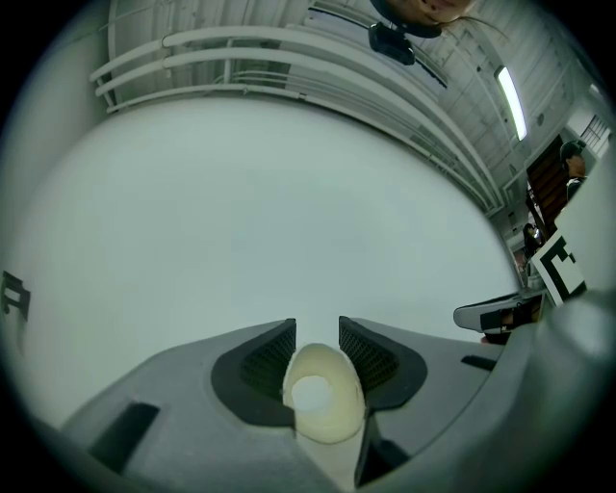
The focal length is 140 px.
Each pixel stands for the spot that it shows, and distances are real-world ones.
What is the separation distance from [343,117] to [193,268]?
1.348 meters

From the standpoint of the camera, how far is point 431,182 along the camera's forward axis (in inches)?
36.25

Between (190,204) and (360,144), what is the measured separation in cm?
92.6

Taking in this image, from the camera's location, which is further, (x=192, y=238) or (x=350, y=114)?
(x=350, y=114)

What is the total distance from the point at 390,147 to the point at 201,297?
1397mm

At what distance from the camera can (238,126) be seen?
525mm

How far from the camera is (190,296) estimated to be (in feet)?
0.701

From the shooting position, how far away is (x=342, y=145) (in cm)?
67.4

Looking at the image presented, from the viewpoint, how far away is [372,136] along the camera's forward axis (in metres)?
0.942

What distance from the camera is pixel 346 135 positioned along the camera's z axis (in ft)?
2.534

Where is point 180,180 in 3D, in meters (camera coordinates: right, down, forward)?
(-0.377, -0.192, 0.316)

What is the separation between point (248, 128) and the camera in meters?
0.533

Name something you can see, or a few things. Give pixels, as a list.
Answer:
- cream cardboard tube [322,395]

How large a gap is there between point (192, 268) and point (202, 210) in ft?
0.481

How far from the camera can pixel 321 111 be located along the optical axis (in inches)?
34.48

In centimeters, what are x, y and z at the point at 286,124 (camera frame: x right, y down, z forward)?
(-12.9, -65.0, 63.6)
